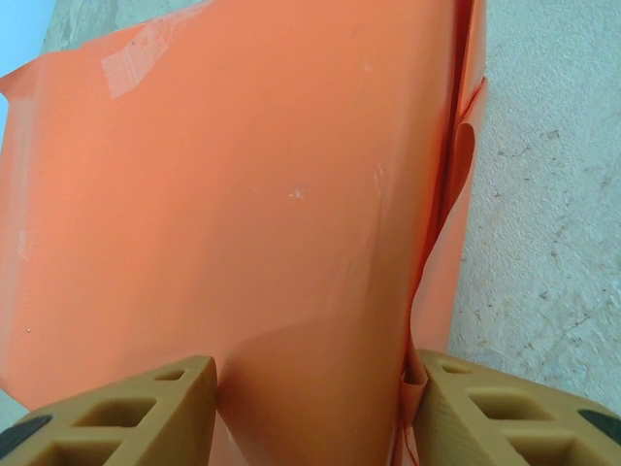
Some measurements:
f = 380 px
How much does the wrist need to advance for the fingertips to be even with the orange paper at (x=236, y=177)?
~25 mm

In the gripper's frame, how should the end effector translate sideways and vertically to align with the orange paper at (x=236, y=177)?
19 mm left / 41 mm up

